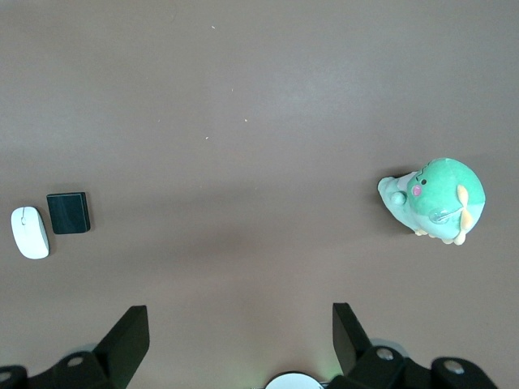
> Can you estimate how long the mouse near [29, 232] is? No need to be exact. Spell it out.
Eleven centimetres.
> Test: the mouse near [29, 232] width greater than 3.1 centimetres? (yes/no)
Yes.
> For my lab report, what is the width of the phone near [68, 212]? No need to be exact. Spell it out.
Eight centimetres.
